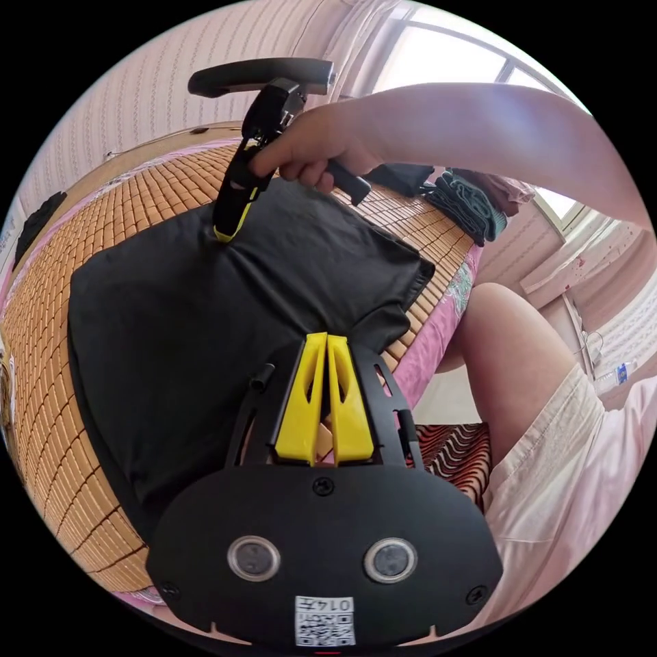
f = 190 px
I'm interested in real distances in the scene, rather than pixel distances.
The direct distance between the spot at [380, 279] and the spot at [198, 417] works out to 0.280 m.
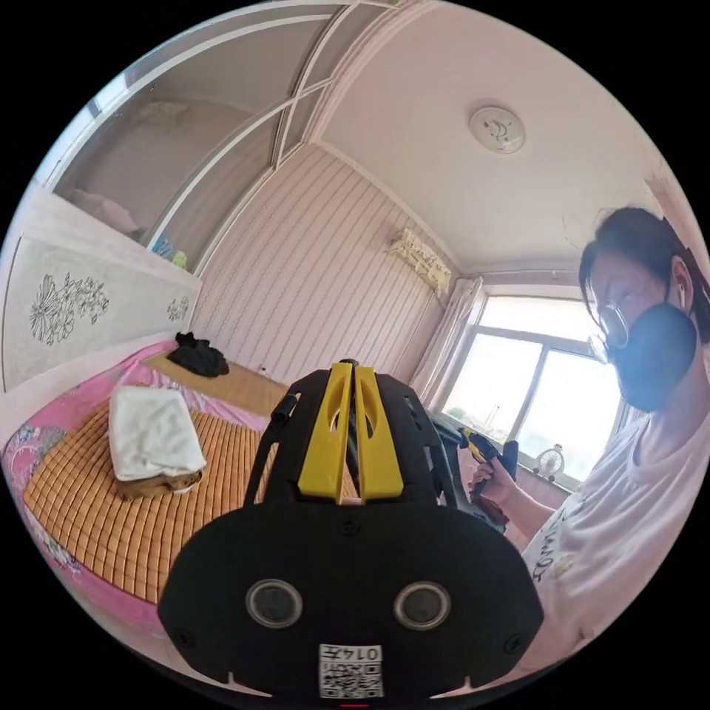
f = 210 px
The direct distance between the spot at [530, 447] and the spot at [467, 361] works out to 1.738 m.
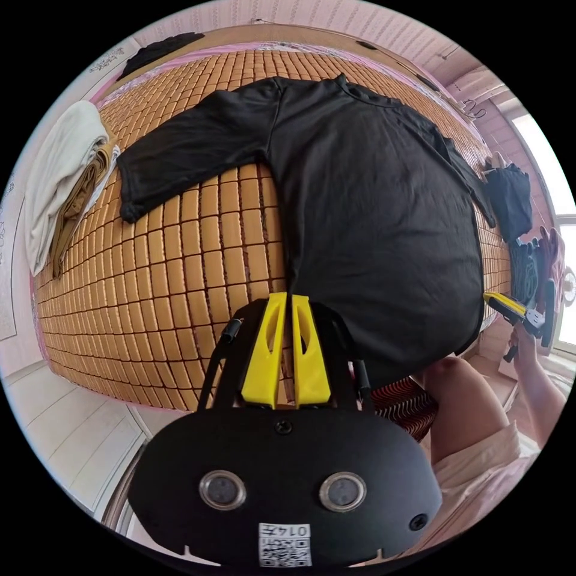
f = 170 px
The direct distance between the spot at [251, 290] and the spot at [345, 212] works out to 0.166 m.
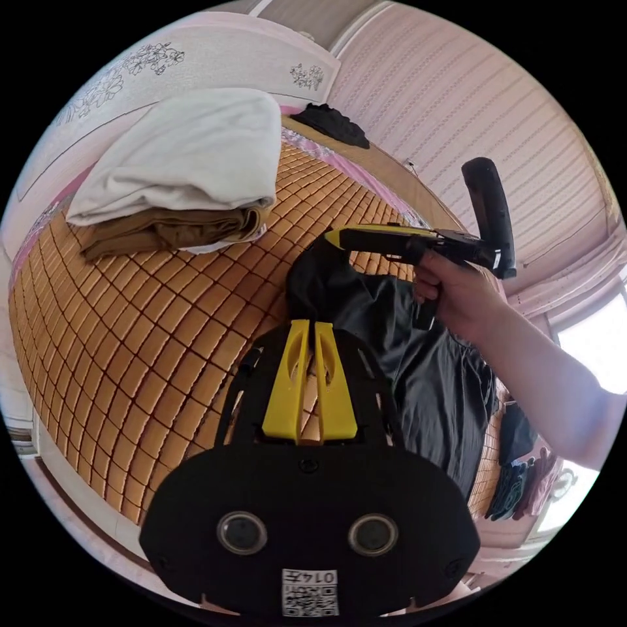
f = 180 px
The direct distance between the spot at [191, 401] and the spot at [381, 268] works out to 0.417 m.
